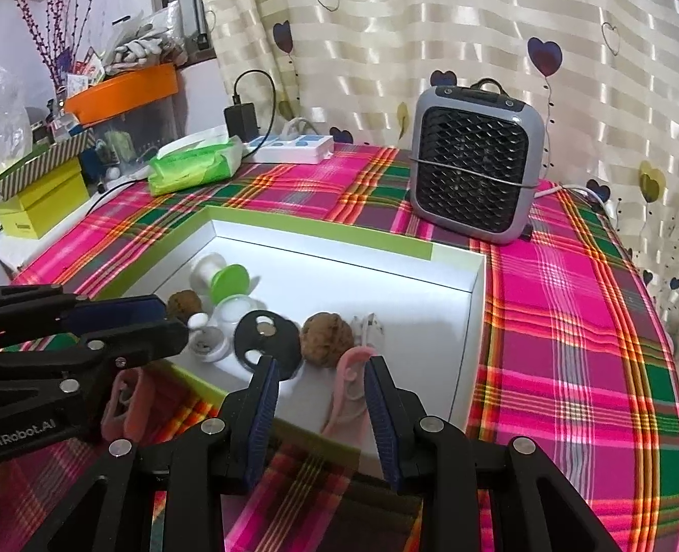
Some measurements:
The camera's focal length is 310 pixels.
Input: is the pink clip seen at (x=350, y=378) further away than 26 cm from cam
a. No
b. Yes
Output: a.
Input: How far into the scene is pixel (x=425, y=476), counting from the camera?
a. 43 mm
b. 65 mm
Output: b.
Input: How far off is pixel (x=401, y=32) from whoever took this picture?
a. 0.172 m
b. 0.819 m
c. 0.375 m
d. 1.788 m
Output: c.
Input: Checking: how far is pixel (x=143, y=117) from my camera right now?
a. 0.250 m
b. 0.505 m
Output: b.
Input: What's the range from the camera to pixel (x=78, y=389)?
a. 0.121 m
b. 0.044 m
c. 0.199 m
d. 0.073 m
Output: d.
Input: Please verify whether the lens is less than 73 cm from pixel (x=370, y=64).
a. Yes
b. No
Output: a.
